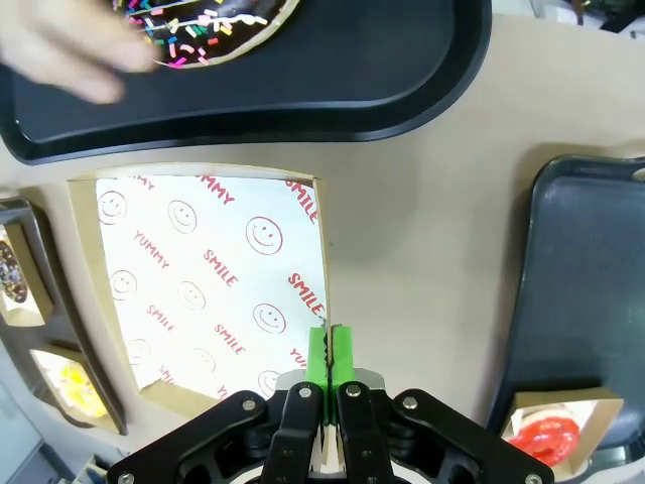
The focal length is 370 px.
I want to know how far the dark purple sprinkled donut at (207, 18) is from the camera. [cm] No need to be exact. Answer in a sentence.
Looking through the camera, the dark purple sprinkled donut at (207, 18) is about 22 cm away.
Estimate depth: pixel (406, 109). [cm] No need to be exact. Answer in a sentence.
In camera coordinates, pixel (406, 109) has a depth of 23 cm.
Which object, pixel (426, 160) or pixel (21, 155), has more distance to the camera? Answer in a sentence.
Of pixel (426, 160) and pixel (21, 155), the one sitting further away is pixel (21, 155).
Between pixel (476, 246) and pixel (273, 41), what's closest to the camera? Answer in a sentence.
Of the two, pixel (476, 246) and pixel (273, 41), the one nearest the camera is pixel (273, 41).
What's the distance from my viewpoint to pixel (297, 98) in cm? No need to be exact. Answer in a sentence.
Along the camera's viewing axis, pixel (297, 98) is 24 cm out.
